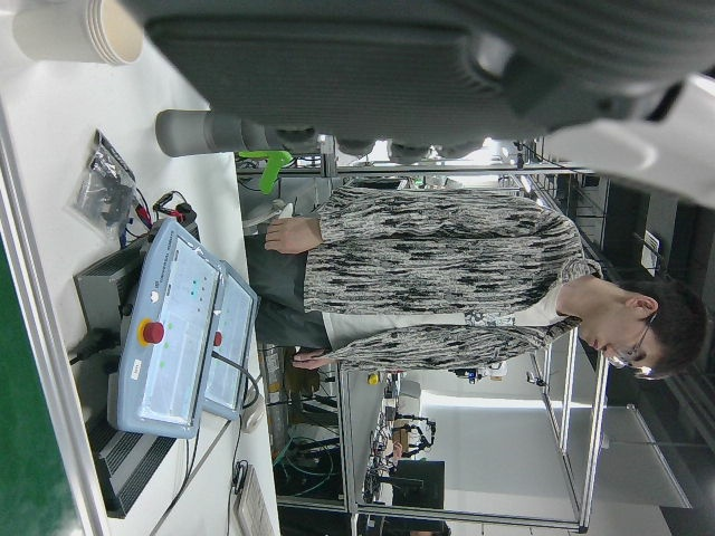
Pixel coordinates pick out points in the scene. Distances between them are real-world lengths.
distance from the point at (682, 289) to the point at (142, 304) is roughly 43 inches
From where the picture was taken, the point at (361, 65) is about 3 inches away.
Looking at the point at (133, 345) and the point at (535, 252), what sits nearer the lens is the point at (133, 345).
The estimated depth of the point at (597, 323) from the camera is 46 inches.
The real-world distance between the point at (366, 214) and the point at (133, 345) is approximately 26 inches.
